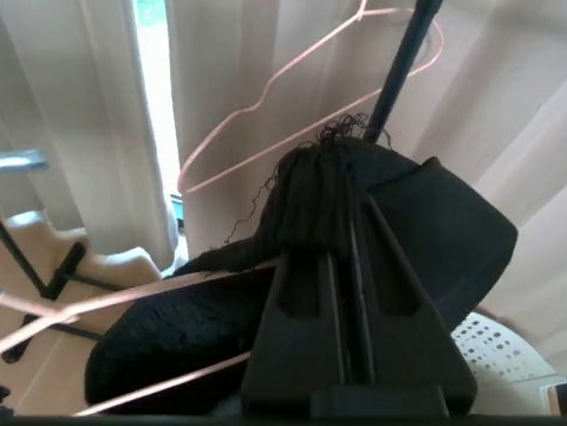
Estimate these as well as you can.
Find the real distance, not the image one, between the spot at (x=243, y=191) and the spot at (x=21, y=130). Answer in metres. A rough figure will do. 0.58 metres
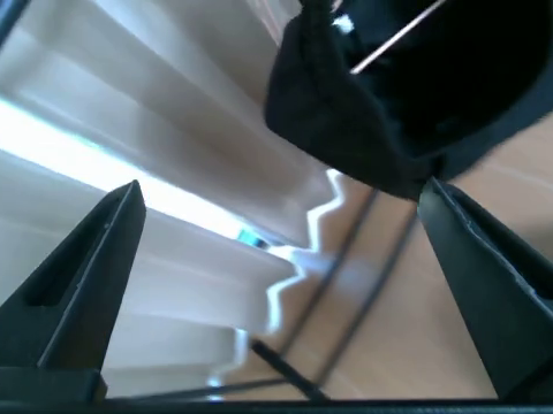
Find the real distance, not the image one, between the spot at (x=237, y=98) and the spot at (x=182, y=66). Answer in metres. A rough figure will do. 0.19 metres
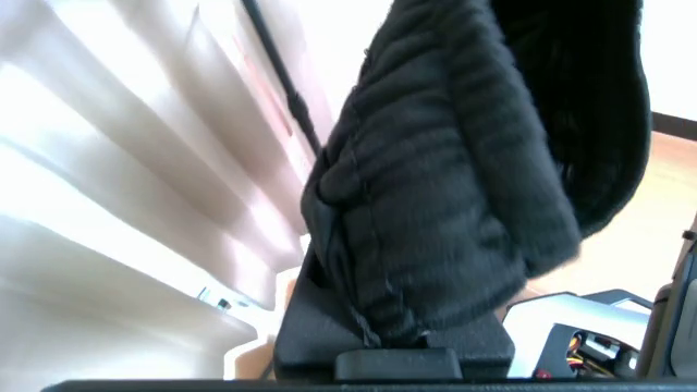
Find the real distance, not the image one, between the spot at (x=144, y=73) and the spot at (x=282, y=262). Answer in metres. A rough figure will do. 0.84 metres
